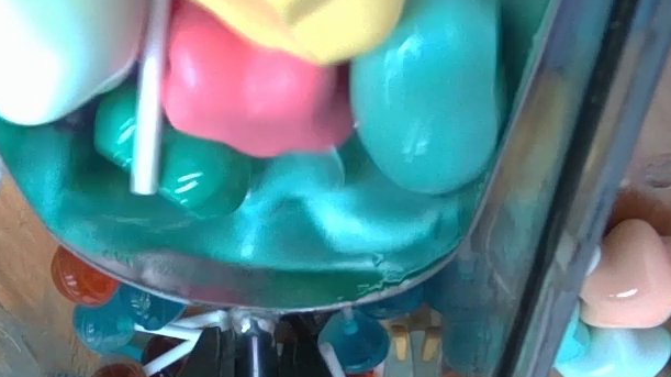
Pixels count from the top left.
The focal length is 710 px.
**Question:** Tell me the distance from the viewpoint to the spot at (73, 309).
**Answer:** roughly 15.3 cm

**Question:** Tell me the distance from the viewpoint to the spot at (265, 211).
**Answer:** roughly 11.3 cm

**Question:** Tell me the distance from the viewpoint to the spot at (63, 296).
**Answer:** roughly 14.7 cm

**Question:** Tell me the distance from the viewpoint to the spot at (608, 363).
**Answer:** roughly 14.7 cm

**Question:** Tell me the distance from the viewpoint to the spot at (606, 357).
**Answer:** roughly 14.6 cm

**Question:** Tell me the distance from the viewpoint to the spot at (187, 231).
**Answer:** roughly 11.4 cm

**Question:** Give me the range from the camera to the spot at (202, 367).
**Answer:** roughly 11.3 cm

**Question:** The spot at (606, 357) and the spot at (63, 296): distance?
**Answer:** roughly 11.4 cm

